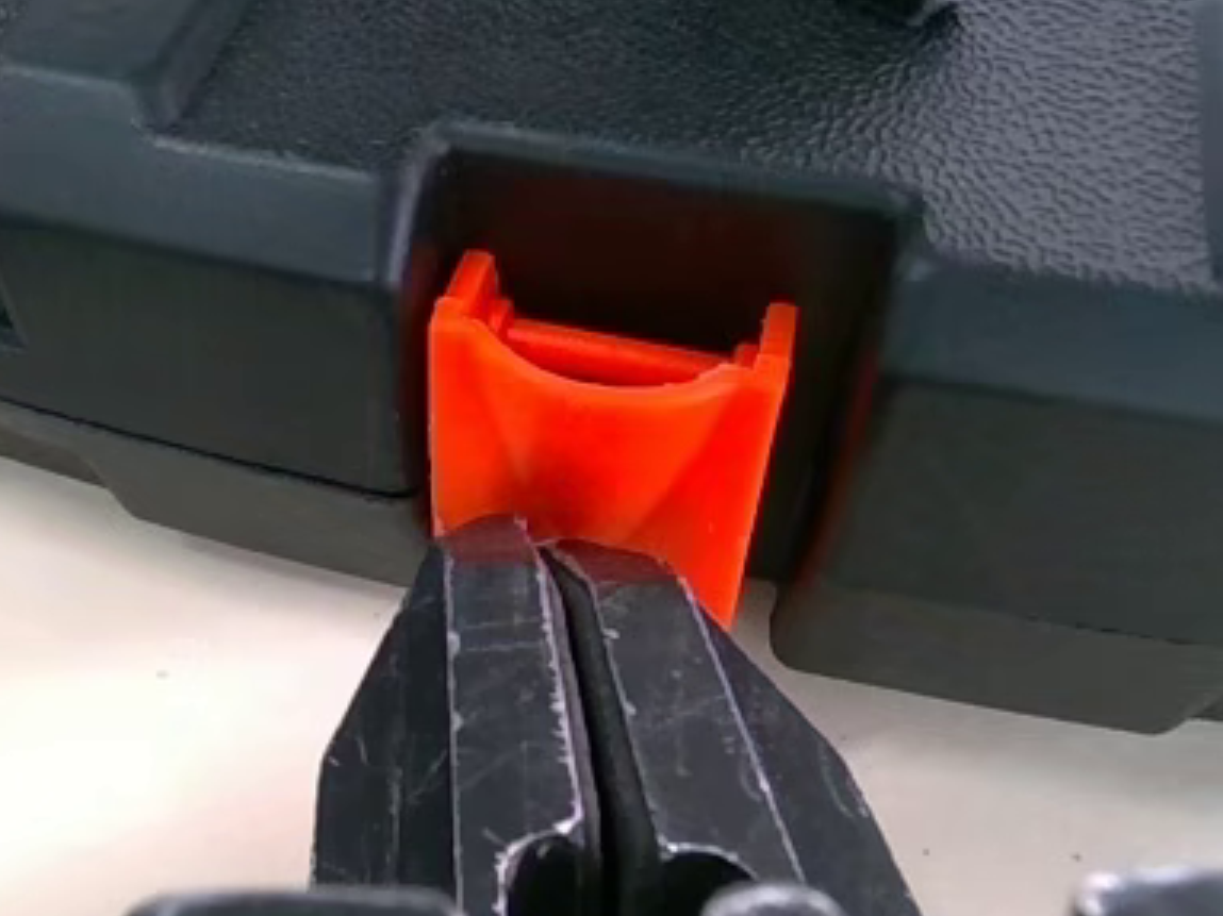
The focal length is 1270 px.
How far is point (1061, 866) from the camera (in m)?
0.121
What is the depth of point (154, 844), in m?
0.132
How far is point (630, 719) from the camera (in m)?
0.067
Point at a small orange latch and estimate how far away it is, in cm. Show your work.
Position in the image: (611, 426)
Opposite edges: (427, 387), (766, 465)
Size in pixels = √((766 - 427)² + (465 - 387)²) = 348 px
Real size ≈ 2.6 cm
Distance = focal length × real size / size in pixels = 1270 × 2.6 / 348 = 9.5 cm
